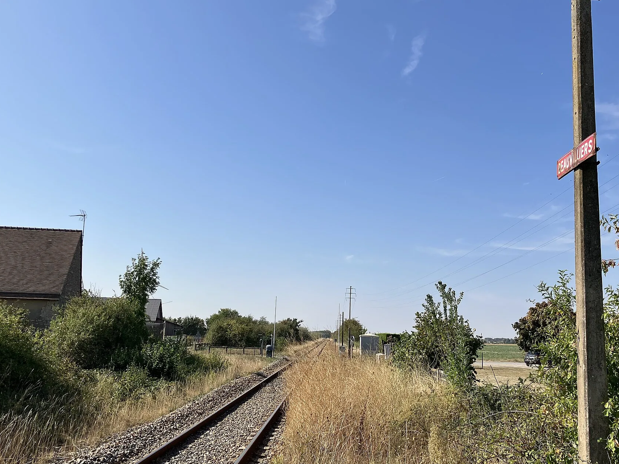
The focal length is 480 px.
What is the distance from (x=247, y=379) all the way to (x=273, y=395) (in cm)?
635

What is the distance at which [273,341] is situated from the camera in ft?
143

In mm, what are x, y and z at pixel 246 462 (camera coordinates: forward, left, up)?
(8708, 1162, -4253)

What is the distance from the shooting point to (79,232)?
29362 mm

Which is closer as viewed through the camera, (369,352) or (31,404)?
(31,404)

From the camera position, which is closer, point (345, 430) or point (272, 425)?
point (345, 430)

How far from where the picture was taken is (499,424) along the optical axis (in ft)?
19.0

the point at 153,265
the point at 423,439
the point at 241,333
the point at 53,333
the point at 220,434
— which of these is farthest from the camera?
the point at 241,333

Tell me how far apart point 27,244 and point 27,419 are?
69.6 feet

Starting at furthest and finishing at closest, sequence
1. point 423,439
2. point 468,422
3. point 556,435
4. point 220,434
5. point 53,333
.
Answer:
point 53,333
point 220,434
point 423,439
point 468,422
point 556,435

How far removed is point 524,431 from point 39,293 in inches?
939

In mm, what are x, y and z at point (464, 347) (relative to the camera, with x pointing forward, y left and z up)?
(10923, -3485, -2616)

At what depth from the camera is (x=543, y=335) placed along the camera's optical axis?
644 centimetres

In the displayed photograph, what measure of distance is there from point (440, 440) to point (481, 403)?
1.16 metres

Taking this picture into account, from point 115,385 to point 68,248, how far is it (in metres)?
14.7

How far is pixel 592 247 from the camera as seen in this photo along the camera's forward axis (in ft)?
14.2

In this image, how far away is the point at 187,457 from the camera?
893cm

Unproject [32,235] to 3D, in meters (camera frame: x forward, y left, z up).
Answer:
(28.60, 16.86, -0.22)

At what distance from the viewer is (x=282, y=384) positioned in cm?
2157

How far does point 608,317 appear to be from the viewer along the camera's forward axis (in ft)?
15.1

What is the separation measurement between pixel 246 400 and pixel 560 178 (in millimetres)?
14496

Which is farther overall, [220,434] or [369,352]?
[369,352]

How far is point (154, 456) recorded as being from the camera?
8.66 m
